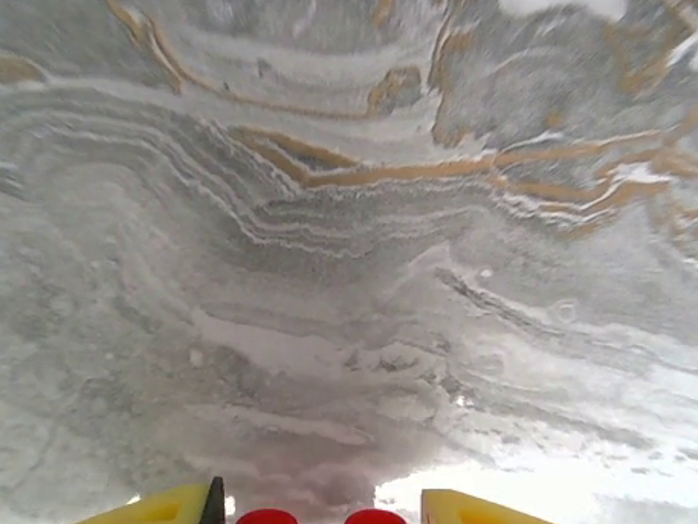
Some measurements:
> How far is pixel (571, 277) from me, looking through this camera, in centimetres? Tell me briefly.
The camera is separated from pixel (571, 277) by 11.1cm.
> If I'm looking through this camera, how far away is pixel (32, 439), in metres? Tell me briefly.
Pixel (32, 439) sits 0.101m from the camera.
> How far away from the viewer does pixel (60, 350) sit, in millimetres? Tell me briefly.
Measured from the camera, pixel (60, 350) is 99mm away.
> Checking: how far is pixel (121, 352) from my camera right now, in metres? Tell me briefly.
The camera is separated from pixel (121, 352) by 0.101m.
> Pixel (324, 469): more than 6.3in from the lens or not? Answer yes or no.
no
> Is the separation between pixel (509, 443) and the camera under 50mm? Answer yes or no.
no
